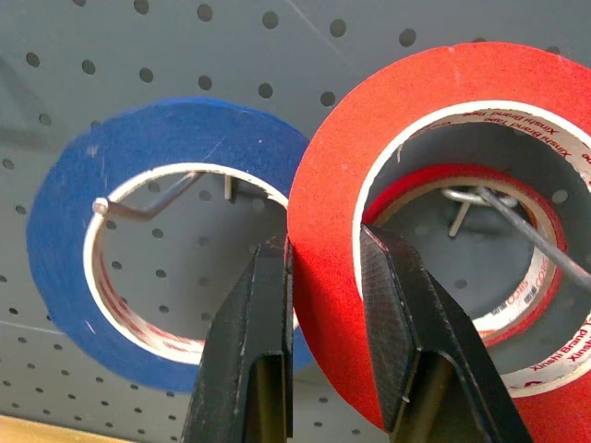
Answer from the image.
**Work out whether the point at [580, 46] or the point at [268, 281] is the more distant one.**
The point at [580, 46]

**Work out whether the point at [227, 113] or the point at [162, 286] is the more distant one.**
The point at [162, 286]

**Work out whether the point at [82, 305] or the point at [343, 293] is the more distant one.**
The point at [82, 305]

**depth of the blue tape roll at [65, 249]**
12.2 centimeters

**Estimate how far the point at [227, 113] lies from the blue tape roll at [65, 249] in the physical scene.**
7.2 centimeters

**distance camera the point at [81, 253]**
12.4 centimeters

